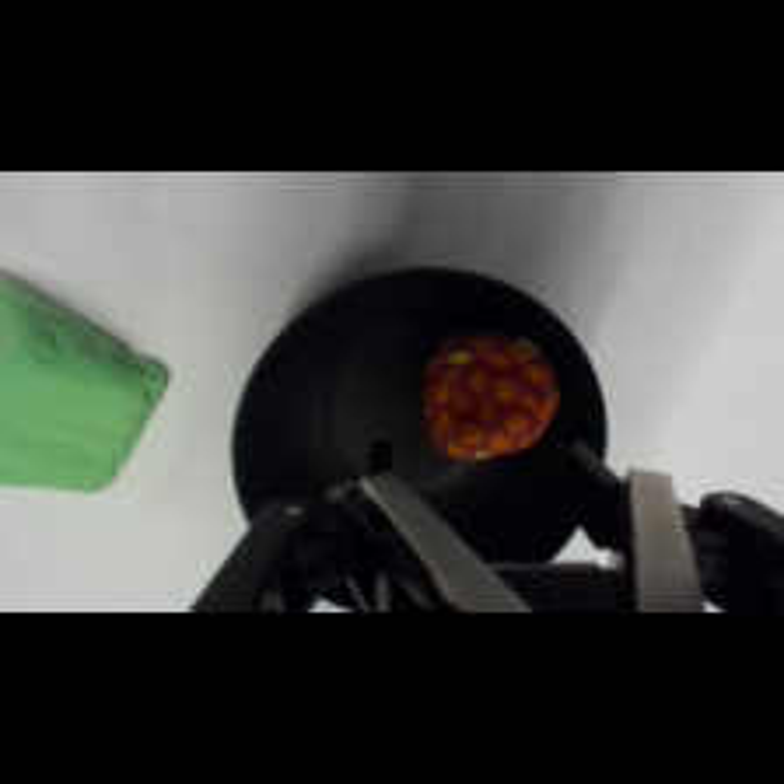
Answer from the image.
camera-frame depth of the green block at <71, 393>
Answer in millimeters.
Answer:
~199mm.
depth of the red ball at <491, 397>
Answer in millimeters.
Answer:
~192mm.
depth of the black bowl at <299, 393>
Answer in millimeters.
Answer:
~221mm.
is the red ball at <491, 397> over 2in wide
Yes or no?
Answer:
Yes.
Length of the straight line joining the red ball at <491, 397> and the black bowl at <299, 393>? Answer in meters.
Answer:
~0.098m.
